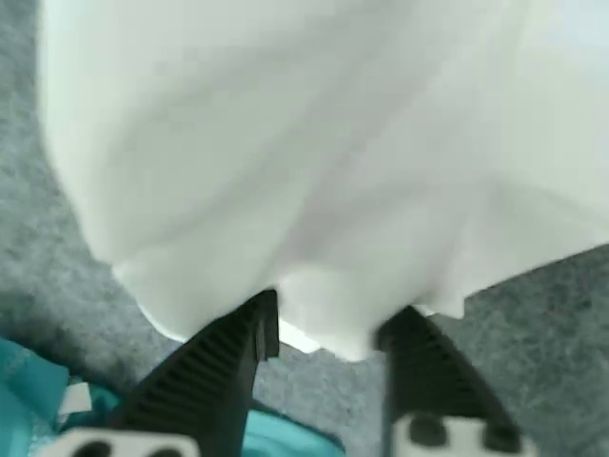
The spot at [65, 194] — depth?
13.8 cm.

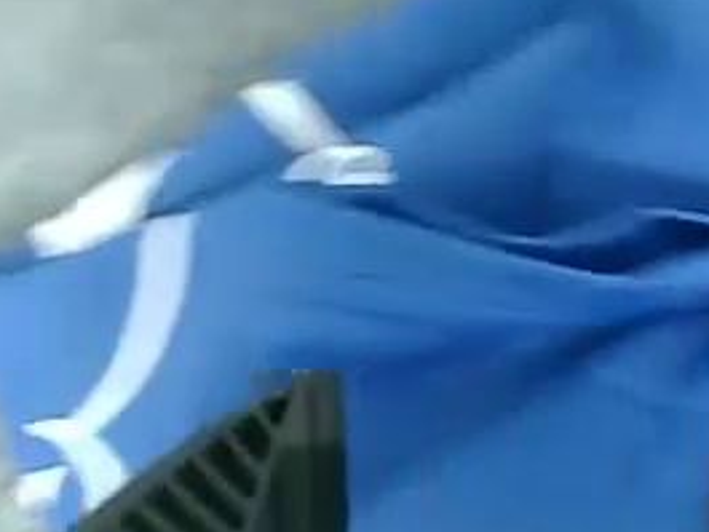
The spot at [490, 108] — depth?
20.8 cm.

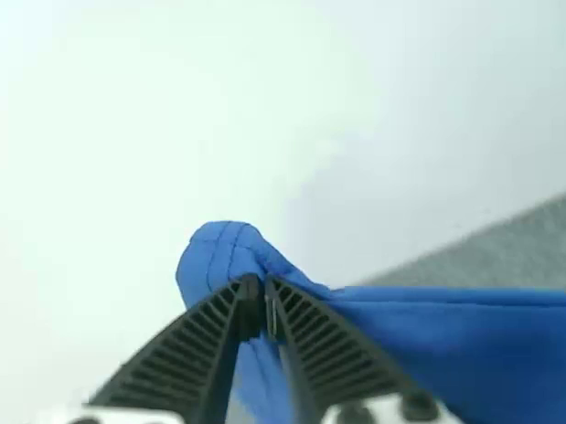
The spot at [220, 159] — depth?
40.9 cm.

